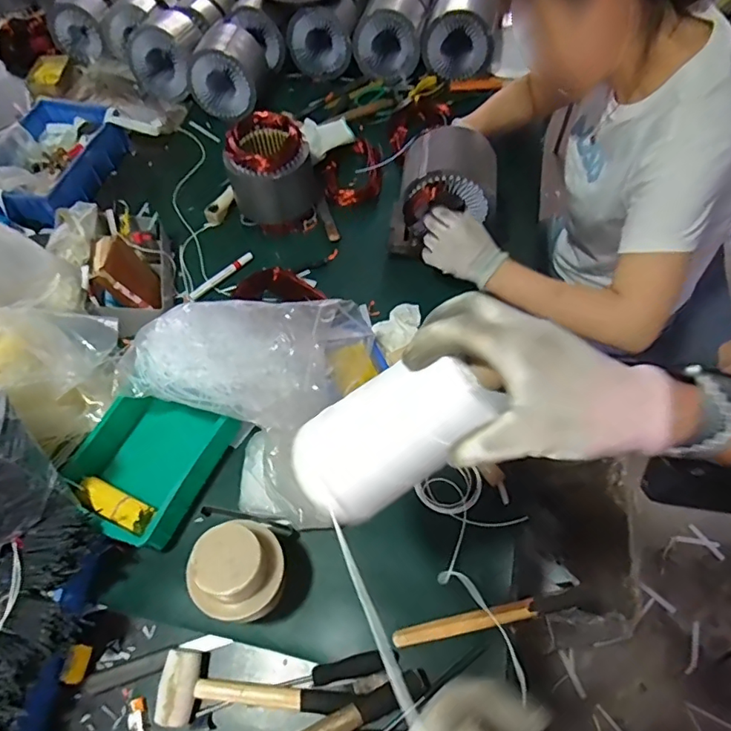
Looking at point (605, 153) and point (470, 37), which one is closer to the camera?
point (605, 153)

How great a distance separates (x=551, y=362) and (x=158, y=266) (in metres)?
0.82

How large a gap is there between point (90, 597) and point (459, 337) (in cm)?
67.9

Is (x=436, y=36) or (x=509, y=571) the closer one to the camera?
(x=509, y=571)

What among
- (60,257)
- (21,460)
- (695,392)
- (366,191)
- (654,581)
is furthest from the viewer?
(654,581)

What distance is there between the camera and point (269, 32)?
127.9cm

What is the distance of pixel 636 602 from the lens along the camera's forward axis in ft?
3.01

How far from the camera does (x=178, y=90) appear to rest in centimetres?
126.6

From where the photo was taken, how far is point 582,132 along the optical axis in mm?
975

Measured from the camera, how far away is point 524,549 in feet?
3.88

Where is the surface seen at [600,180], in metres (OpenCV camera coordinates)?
(0.383, -0.301, 0.876)

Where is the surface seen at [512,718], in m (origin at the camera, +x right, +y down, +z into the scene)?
(0.075, 0.182, 0.258)

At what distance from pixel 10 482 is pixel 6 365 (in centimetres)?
17.0

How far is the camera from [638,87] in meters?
0.81

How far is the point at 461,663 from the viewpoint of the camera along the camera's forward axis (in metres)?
0.62

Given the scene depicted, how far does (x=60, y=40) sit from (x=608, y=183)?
1.43 meters

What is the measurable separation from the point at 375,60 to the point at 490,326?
3.905 feet

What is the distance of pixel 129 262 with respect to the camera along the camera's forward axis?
0.84m

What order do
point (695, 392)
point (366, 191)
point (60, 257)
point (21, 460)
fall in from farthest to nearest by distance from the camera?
point (366, 191) > point (60, 257) > point (21, 460) > point (695, 392)

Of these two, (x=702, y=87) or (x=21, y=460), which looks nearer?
(x=21, y=460)

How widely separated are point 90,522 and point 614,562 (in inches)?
47.37

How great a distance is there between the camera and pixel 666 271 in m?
0.74

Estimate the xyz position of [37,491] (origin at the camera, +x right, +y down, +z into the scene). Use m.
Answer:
(-0.411, 0.159, 0.622)
